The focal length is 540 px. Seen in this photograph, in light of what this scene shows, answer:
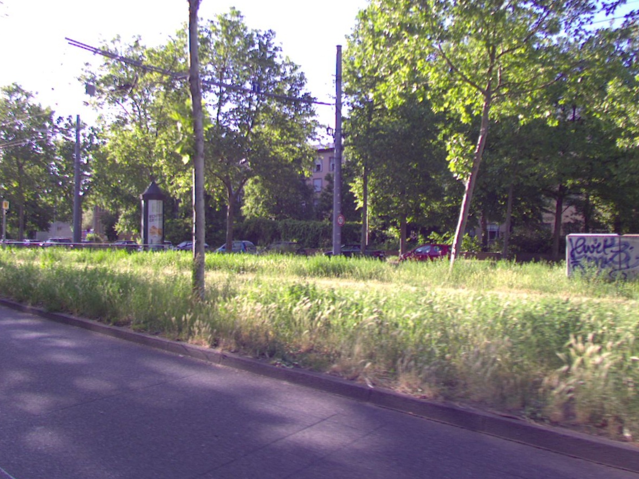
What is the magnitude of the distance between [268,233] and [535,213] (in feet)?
81.6

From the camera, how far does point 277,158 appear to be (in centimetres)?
3539

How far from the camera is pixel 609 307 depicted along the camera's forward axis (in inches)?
244

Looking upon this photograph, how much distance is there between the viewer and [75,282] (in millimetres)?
8802

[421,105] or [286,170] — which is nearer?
[421,105]

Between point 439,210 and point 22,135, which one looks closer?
point 439,210

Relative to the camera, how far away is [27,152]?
5123cm

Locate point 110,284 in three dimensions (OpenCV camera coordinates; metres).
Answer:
(-3.27, 0.68, 8.43)

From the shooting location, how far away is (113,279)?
8.34 metres

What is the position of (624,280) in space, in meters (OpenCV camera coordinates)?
(7.05, 0.92, 12.82)

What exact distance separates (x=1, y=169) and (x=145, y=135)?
1839 cm

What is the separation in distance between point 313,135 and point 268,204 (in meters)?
39.1

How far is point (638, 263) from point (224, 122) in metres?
25.9

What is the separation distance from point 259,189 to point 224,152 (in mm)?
42432

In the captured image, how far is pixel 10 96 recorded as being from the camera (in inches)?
2016

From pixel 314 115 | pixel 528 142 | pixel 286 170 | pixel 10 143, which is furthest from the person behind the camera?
pixel 10 143

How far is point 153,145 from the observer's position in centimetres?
3892

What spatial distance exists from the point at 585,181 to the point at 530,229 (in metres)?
9.51

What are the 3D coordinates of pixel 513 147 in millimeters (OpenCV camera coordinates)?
(8426, -3884, 23766)

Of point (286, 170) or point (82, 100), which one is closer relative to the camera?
point (286, 170)

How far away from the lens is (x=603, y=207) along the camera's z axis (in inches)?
1507

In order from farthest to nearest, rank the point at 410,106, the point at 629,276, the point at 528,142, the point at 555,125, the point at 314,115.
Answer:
1. the point at 314,115
2. the point at 410,106
3. the point at 528,142
4. the point at 555,125
5. the point at 629,276

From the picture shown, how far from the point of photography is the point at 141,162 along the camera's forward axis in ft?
142
